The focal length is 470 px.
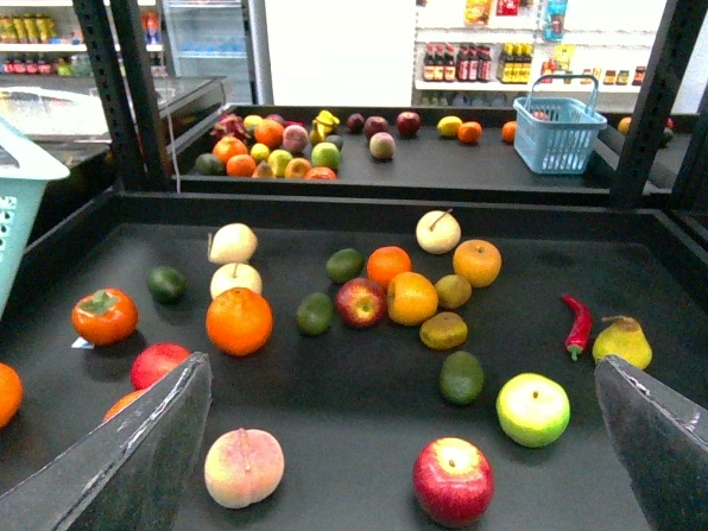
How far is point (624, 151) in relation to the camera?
1.023 m

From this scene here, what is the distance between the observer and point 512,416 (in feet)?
1.827

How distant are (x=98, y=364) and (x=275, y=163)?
81.0 centimetres

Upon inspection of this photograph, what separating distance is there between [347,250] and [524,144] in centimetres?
101.8

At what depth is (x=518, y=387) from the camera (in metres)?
0.572

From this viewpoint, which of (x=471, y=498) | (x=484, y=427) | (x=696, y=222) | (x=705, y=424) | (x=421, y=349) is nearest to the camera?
(x=705, y=424)

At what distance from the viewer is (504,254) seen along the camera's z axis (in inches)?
38.05

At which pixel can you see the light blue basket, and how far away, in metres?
(5, 225), 0.597 metres

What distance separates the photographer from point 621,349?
655 millimetres

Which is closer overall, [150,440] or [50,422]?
[150,440]

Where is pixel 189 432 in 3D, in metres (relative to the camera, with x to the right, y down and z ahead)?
(-0.031, 0.032, 0.090)

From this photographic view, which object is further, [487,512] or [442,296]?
[442,296]

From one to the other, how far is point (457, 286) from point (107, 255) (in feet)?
2.253

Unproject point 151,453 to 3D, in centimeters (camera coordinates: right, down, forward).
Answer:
(-3.3, 3.1, 7.7)

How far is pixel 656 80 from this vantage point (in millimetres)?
915

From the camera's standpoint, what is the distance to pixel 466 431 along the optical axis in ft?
1.929

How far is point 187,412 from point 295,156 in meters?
1.630

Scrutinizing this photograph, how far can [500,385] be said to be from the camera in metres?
0.661

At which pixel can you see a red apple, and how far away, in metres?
(453, 481), 0.461 metres

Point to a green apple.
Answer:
[533, 409]
